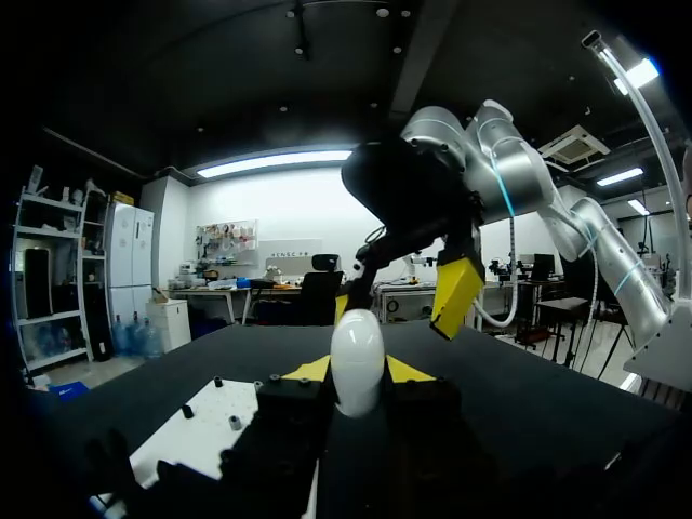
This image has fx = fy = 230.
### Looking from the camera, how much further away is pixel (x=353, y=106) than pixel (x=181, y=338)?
63 cm

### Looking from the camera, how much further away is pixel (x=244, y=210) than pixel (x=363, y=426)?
286 cm

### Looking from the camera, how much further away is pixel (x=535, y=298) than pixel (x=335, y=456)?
255 cm

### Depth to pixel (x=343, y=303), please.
19 cm

